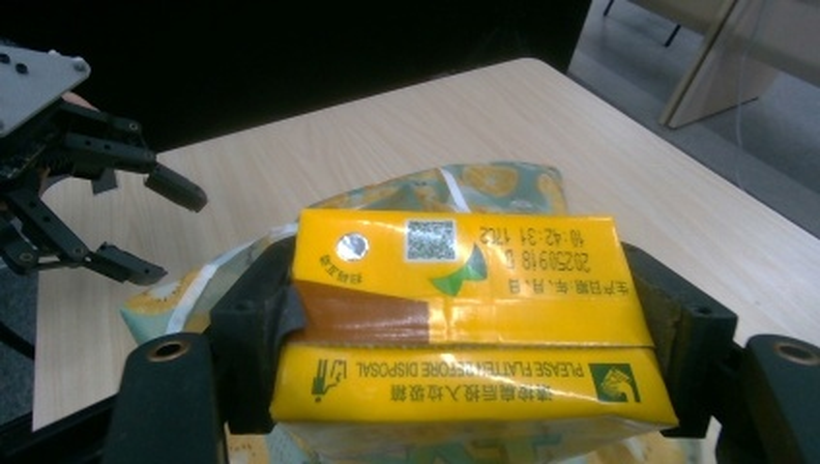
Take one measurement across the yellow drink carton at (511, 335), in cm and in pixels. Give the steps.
Physical span ≈ 6.2 cm
Opposite edges: (296, 335), (648, 335)
Span in pixels = 648 − 296 = 352 px
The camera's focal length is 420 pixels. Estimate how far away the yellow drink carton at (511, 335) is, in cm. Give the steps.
Distance = focal length × physical span ÷ span in pixels = 420 × 6.2 ÷ 352 = 7.4 cm
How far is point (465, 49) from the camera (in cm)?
102.2
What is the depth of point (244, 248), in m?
0.280
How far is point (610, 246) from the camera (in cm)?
8.3
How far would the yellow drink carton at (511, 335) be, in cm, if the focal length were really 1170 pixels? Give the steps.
Distance = focal length × physical span ÷ span in pixels = 1170 × 6.2 ÷ 352 = 20.6 cm
